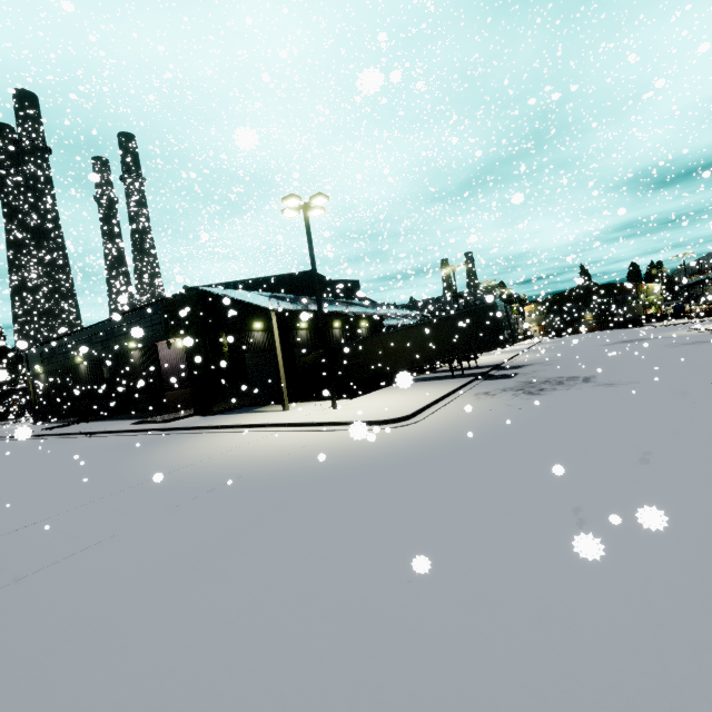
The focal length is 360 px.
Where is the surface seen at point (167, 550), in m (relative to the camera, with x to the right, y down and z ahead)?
(-3.09, 3.18, 5.83)

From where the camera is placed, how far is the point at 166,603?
443cm

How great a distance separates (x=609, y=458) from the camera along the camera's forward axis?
6.88 meters

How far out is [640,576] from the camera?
369 centimetres

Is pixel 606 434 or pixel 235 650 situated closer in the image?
pixel 235 650

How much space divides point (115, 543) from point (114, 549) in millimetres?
264

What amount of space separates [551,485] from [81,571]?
7722mm

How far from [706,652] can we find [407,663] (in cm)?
235

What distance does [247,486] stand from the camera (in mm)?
8391

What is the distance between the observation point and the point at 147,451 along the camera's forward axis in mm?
14750

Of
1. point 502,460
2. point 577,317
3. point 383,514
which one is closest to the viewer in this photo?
point 383,514

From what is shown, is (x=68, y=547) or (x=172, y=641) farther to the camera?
(x=68, y=547)

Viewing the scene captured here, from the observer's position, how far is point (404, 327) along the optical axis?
77.4 feet

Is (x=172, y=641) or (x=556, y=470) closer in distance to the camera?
(x=556, y=470)

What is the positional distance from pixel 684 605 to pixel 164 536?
23.6 ft

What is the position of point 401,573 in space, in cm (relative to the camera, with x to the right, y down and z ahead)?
(55, 265, 434)

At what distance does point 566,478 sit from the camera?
247 inches

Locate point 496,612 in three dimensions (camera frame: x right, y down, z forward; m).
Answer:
(1.39, 2.53, 3.51)

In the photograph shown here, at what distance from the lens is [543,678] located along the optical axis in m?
2.79

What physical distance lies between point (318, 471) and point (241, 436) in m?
7.18

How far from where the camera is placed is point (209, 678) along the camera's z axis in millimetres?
3234

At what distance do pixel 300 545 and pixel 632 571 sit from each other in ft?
13.5

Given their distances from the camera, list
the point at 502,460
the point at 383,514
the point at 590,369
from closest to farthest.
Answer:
the point at 383,514, the point at 502,460, the point at 590,369
